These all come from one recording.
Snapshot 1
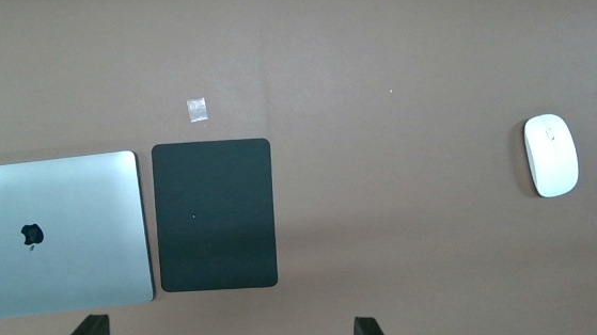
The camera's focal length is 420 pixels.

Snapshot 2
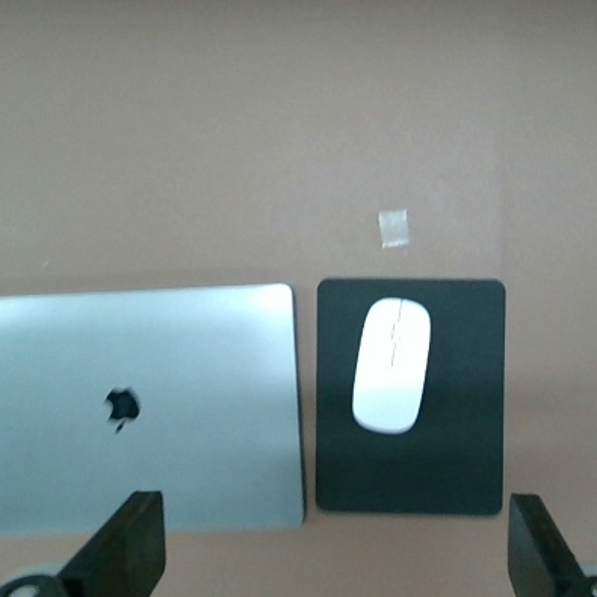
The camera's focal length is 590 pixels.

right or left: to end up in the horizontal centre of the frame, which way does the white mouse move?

left

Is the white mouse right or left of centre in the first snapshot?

right

